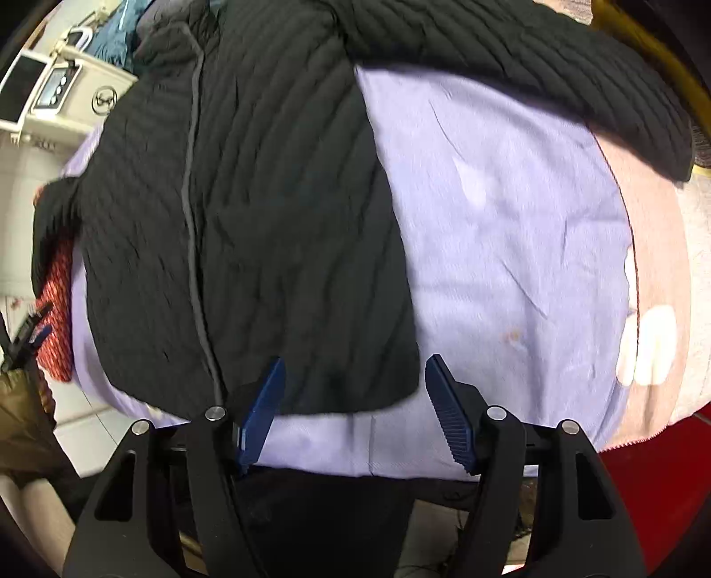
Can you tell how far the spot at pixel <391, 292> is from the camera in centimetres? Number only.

17.0

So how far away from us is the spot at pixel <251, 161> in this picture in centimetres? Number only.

19.3

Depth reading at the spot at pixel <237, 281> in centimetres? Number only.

20.2

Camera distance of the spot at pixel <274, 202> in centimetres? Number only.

18.9

